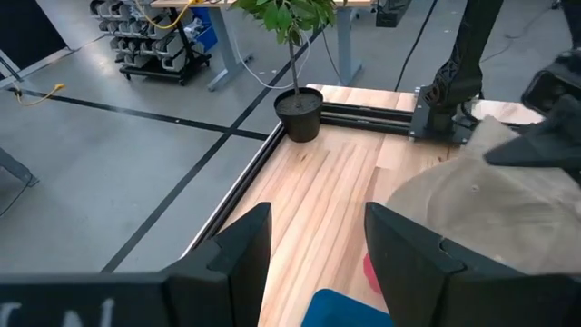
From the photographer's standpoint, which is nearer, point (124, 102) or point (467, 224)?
point (467, 224)

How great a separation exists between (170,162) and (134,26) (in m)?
1.503

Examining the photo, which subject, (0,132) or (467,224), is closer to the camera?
(467,224)

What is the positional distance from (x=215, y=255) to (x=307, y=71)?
2.859 m

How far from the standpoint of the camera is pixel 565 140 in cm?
24.6

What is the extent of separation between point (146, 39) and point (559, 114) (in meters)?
3.294

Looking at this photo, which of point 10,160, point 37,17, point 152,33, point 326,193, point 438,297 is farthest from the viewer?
point 37,17

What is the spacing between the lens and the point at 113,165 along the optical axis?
222.6cm

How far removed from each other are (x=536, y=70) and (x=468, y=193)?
278.4 cm

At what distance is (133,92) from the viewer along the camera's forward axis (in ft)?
10.055

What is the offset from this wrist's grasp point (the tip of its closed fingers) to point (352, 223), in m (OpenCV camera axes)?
(0.104, 0.091, 0.453)

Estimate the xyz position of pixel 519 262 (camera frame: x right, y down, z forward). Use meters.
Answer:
(0.184, 0.078, 0.236)

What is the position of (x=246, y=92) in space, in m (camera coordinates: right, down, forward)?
(-0.432, -0.689, 2.731)

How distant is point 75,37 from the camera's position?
447.9 centimetres

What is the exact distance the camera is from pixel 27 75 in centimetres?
390.8

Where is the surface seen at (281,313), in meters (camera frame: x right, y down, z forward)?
(-0.018, 0.233, 0.463)

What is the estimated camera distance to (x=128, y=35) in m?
2.834

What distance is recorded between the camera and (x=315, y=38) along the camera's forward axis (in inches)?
128.36

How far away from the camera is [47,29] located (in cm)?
378.4

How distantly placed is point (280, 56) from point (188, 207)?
6.671 feet

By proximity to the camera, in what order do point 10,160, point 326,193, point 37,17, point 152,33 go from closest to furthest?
1. point 326,193
2. point 10,160
3. point 152,33
4. point 37,17

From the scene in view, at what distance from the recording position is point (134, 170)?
2.153 meters

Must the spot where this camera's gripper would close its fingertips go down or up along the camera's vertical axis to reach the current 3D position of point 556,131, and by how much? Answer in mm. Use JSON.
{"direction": "up", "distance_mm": 50}

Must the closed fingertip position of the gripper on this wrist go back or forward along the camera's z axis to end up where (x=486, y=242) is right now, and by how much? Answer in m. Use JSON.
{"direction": "forward", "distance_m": 0.142}

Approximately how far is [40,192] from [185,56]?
1744 mm

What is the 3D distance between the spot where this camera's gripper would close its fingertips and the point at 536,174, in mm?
235

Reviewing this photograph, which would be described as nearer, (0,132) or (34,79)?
(0,132)
